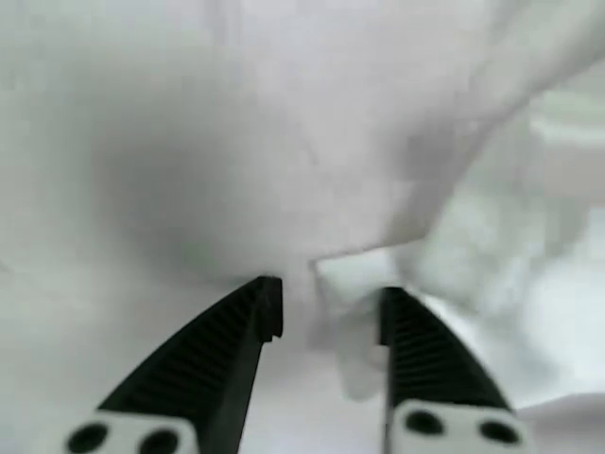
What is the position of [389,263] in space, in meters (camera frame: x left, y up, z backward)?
(-0.030, -0.012, -0.144)

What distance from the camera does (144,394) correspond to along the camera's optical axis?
8.6 centimetres

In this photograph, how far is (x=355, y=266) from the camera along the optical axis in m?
0.144

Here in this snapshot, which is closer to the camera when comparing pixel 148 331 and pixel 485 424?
pixel 485 424

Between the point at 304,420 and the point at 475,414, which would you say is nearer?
the point at 475,414

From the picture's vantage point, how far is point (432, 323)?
0.111 m

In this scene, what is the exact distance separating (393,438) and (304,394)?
113 mm

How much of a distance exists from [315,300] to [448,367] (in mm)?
70

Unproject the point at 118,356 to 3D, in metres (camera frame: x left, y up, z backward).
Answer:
(0.071, -0.049, -0.166)

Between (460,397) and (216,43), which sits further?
(216,43)

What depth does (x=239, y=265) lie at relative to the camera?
0.149 metres

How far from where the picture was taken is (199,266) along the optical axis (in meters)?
0.150

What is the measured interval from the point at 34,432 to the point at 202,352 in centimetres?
14.9

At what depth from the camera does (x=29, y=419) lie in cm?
18.6

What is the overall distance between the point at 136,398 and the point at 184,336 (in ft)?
0.071

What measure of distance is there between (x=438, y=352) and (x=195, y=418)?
0.182 ft

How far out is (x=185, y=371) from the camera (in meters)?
0.094

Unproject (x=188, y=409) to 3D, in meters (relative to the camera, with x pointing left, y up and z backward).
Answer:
(0.022, -0.035, -0.083)

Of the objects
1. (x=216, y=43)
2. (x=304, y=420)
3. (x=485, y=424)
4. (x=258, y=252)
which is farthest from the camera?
(x=304, y=420)

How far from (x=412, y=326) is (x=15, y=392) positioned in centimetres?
16.6

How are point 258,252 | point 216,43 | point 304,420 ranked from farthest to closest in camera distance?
point 304,420 > point 258,252 > point 216,43

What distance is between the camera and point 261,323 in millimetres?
124

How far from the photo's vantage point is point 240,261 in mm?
149
